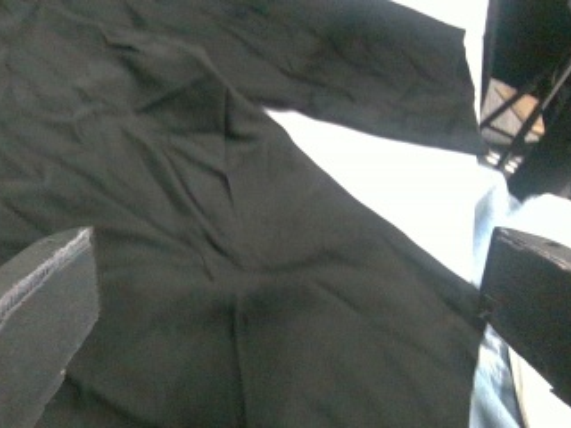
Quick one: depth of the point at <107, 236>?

about 18 centimeters

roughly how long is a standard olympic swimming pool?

about 50 metres

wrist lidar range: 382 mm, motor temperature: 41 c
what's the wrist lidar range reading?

382 mm

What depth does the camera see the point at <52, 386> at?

about 7 centimeters

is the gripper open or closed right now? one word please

open

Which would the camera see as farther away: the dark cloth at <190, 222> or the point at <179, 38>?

the point at <179, 38>

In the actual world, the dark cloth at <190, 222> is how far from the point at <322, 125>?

about 12 centimeters

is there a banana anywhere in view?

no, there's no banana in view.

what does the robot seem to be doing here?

it looks like it's handling or folding a piece of clothing laid out on a white surface.

